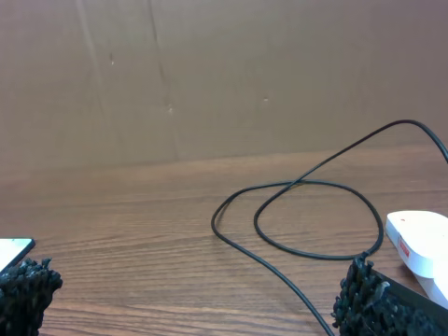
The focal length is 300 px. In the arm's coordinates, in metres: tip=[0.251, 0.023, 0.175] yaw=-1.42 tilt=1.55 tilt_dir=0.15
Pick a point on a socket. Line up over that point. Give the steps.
Socket: at (443, 245)
Spot straight below the gripper: below the image
Gap right in the image ≈ 0.197 m
Gap up in the image ≈ 0.140 m
Image right, in the arm's axes = (cos(yaw), sin(yaw)) = (cos(-1.42), sin(-1.42)) = (0.150, -0.989)
Image up, in the arm's axes = (-sin(yaw), cos(yaw)) = (0.989, 0.150)
Move = gap right × image right + gap up × image up = 0.197 × (0.150, -0.989) + 0.140 × (0.989, 0.150) = (0.168, -0.174) m
Target = tip + move = (0.251, 0.023) + (0.168, -0.174) = (0.419, -0.151) m
Distance to move = √(0.168² + (-0.174)²) = 0.242 m
Lined up already (within 0.02 m)? 0.242 ≥ 0.02, so no
